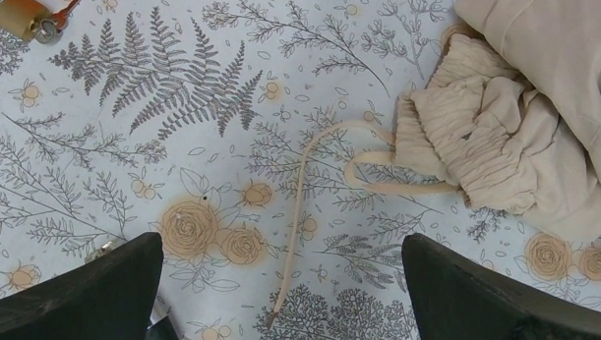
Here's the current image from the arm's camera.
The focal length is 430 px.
Is the distance from the camera to the surface at [318, 104] smaller than the distance from the camera to the beige cloth at [552, 97]?
=> Nope.
Judging from the image, how far is the beige cloth at [552, 97] from the surface at [247, 99] (centimeters)?
=> 20.8 cm.
how far the surface at [555, 270] from the pale drawstring at [296, 215]
Answer in centimeters.
=> 21.0 cm.
What depth does the camera see the pale drawstring at [296, 215] at (centimeters)?
=> 30.9 cm.
